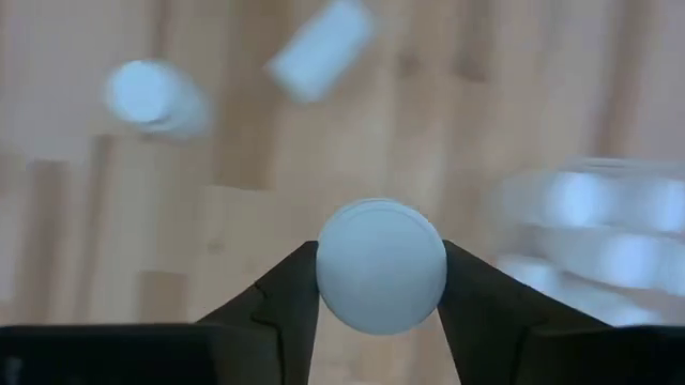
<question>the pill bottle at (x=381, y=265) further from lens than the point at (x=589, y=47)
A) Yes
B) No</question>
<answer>B</answer>
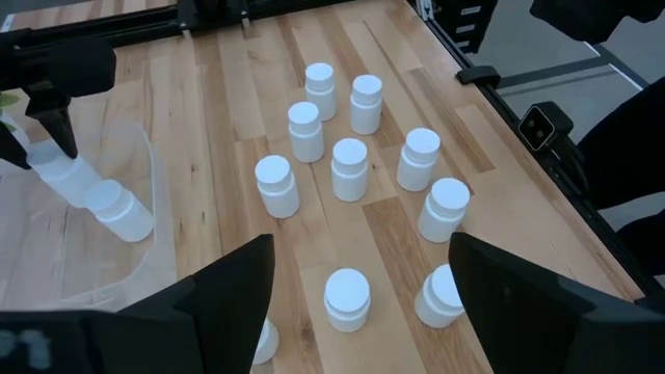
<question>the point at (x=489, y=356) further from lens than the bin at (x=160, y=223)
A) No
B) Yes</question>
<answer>A</answer>
